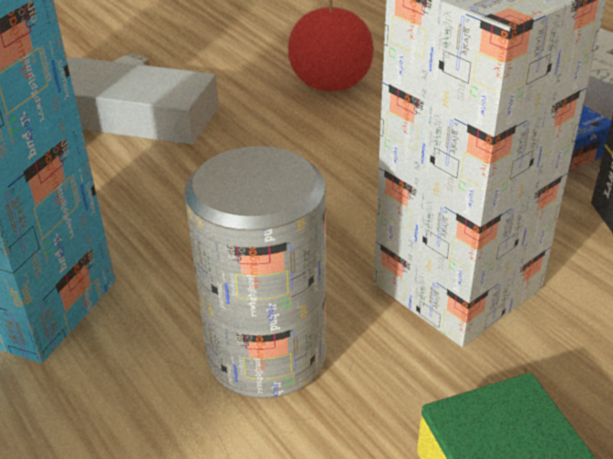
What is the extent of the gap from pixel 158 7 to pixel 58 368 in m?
0.503

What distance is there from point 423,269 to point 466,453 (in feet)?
0.407

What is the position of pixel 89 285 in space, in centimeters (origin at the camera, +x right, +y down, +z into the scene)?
(-12.8, 3.3, 47.8)

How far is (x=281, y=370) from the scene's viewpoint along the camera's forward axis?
1.353 feet

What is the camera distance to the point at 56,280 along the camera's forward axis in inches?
17.55

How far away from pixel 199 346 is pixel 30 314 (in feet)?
0.303

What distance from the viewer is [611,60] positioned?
0.659 metres

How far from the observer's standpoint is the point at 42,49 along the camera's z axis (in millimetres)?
393

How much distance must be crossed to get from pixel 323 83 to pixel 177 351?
298 mm

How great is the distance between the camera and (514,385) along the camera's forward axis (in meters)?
0.385

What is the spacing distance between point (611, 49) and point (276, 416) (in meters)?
0.455

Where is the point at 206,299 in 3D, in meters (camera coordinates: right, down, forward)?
(-0.049, 0.034, 0.396)

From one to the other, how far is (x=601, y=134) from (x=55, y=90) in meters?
0.393

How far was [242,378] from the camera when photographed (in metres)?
0.417

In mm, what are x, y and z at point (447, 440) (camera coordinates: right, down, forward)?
(64, 96, 361)

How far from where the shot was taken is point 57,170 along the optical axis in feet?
1.396

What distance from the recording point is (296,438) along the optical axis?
408 mm

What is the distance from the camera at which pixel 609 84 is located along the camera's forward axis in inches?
24.74

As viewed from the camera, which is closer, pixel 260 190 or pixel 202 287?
pixel 260 190
